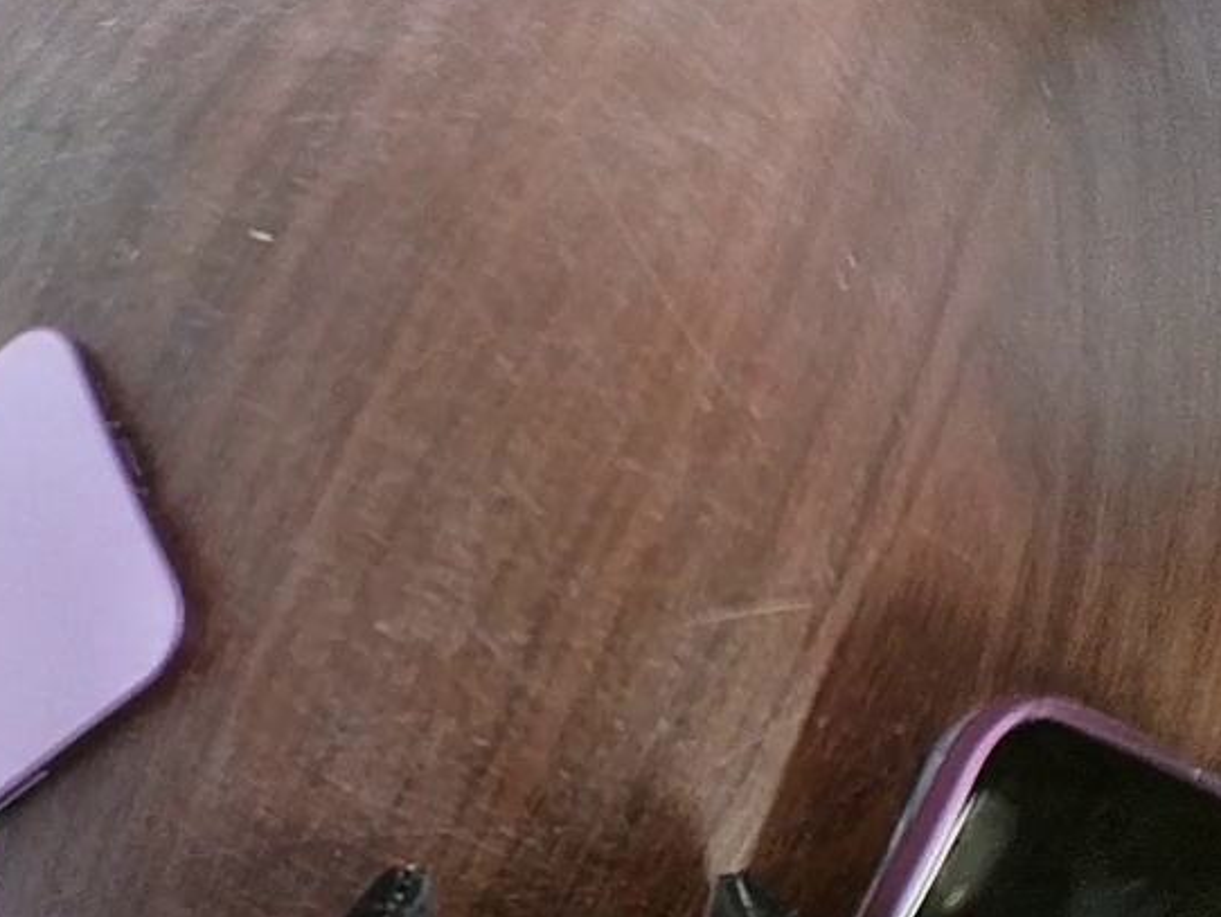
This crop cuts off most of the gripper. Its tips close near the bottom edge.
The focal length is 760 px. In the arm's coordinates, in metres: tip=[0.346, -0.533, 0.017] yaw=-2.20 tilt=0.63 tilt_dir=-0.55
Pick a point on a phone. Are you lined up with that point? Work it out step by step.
Phone: pixel (1, 589)
Where the gripper would land if it went straight down: (576, 890)
Offset right in the image ≈ -0.098 m
Offset up in the image ≈ 0.041 m
Image right, in the arm's axes = (cos(yaw), sin(yaw)) = (cos(-2.20), sin(-2.20)) = (-0.589, -0.808)
Image up, in the arm's axes = (-sin(yaw), cos(yaw)) = (0.808, -0.589)
Move = offset right · image right + offset up · image up = -0.098 · (-0.589, -0.808) + 0.041 · (0.808, -0.589) = (0.091, 0.055) m
Goal = tip + move = (0.346, -0.533) + (0.091, 0.055) = (0.437, -0.478) m
Distance to move = √(0.091² + 0.055²) = 0.106 m
Lined up (within 0.02 m)? 0.106 ≥ 0.02, so no
